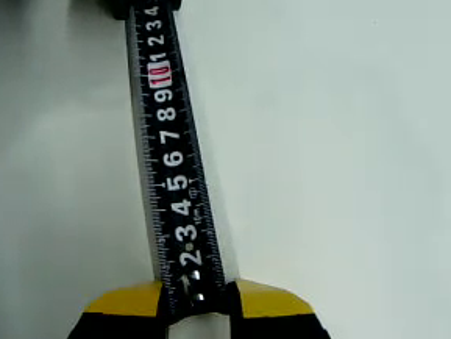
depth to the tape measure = 5 inches
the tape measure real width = 1 inch
